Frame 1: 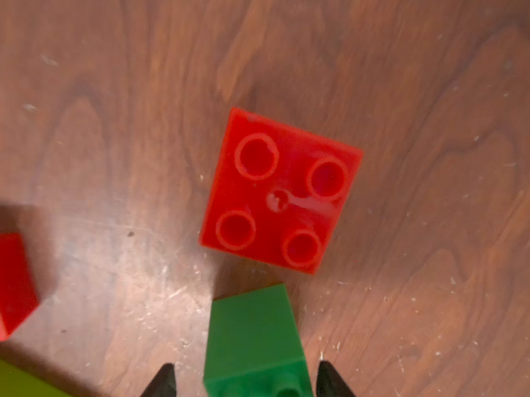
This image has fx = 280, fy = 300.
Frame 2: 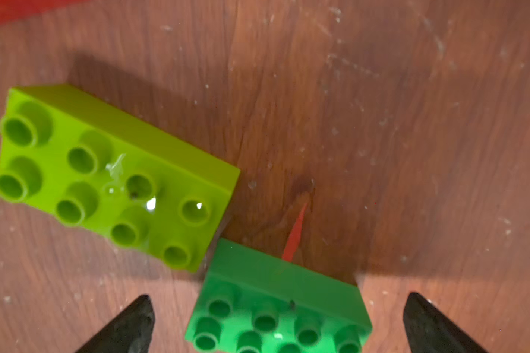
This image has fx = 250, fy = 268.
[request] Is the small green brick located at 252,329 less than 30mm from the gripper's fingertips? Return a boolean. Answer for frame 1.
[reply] True
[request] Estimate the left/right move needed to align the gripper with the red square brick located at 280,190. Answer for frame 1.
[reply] Just about 7mm right.
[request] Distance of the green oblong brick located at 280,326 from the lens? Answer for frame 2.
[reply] It's roughly 88mm from the lens.
